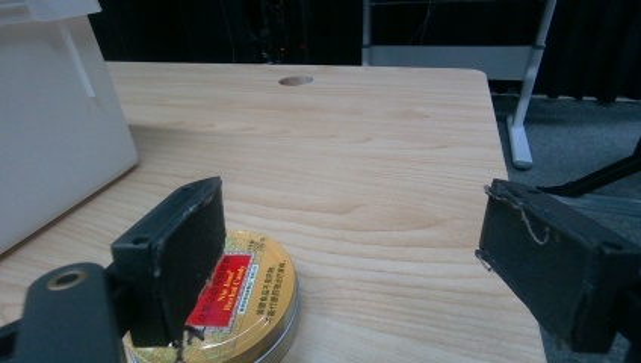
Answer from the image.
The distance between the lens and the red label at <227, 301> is 0.13 meters.
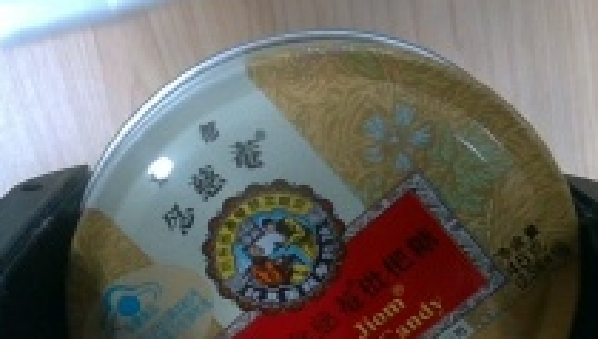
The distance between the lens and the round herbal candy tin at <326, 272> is 0.08 meters.
